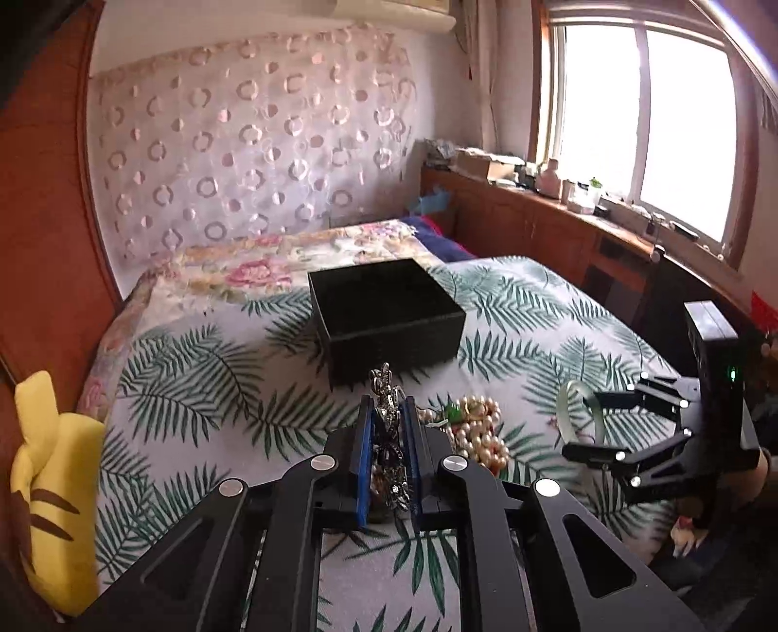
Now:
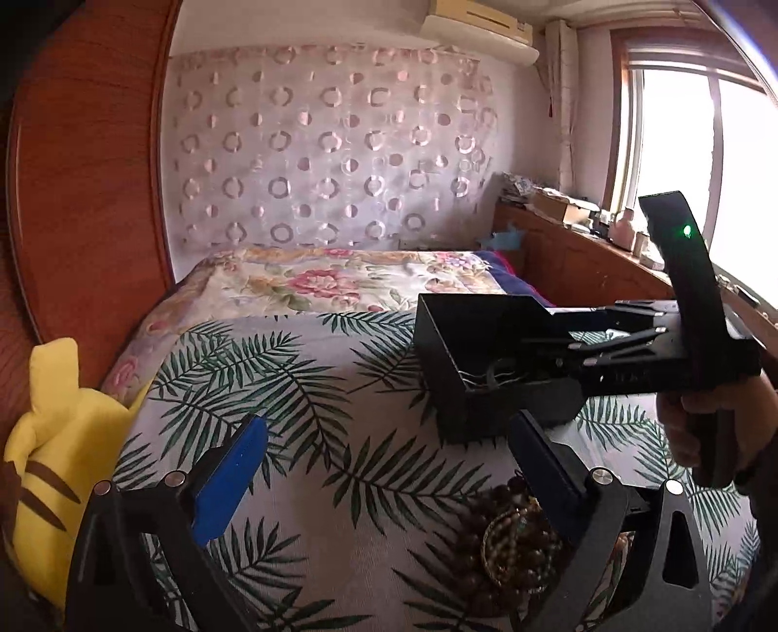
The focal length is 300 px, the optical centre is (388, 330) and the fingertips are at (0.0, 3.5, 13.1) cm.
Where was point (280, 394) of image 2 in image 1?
[211, 372]
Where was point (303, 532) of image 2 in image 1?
[232, 467]
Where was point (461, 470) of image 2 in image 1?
[347, 407]
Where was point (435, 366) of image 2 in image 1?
[319, 328]
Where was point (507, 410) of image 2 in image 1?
[383, 356]
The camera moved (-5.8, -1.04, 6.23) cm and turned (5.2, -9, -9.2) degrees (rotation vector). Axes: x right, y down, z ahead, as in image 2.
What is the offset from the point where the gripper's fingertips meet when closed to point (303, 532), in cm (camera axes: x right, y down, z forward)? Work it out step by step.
Same point in image 1: (232, 467)
Lens distortion: too large to triangulate
Depth by eye ≈ 13.9 cm
Right of the camera ≈ -4.9 cm
Down from the camera ≈ 11.6 cm
Offset = (right, down, depth) - fingertips = (-4.9, 11.6, 13.9) - (0.0, 3.5, 13.1) = (-4.9, 8.1, 0.8) cm
Is that point where the fingertips would close? no
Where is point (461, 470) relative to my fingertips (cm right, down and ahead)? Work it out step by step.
Same point in image 1: (347, 407)
Lens distortion: too large to triangulate
Depth by eye ≈ 18.5 cm
Right of the camera ≈ 5.0 cm
Down from the camera ≈ 9.6 cm
Offset = (right, down, depth) - fingertips = (5.0, 9.6, 18.5) - (0.0, 3.5, 13.1) = (5.0, 6.1, 5.4) cm
Is that point where the fingertips would close? no
